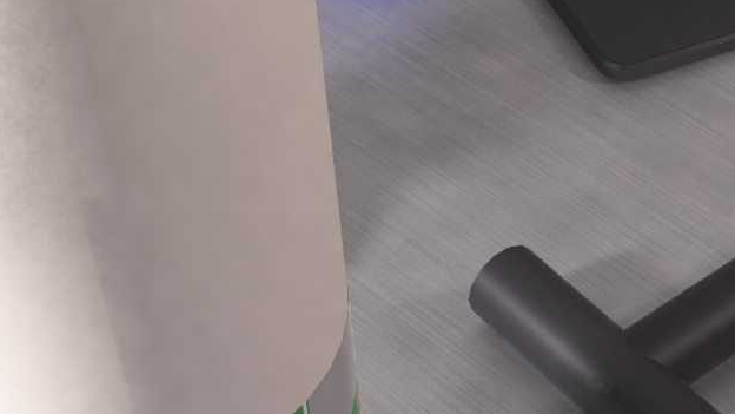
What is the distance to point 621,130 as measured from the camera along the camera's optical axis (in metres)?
0.637

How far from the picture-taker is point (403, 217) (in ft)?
2.012

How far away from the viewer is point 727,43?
0.657 metres

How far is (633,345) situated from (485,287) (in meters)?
0.052

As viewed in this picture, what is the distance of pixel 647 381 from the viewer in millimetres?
523

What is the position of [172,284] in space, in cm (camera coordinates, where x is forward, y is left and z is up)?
(31.5, 3.4, -1.4)

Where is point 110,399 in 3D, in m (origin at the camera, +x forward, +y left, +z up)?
(0.332, 0.048, -0.036)

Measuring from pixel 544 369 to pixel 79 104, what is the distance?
28.1 centimetres

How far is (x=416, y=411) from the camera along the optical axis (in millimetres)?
554

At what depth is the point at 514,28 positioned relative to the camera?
680 mm

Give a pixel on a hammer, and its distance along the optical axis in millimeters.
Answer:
[688, 342], 536 millimeters

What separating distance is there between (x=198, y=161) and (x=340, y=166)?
334 mm

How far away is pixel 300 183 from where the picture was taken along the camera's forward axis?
32.7 centimetres

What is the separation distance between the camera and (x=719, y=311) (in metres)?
0.542
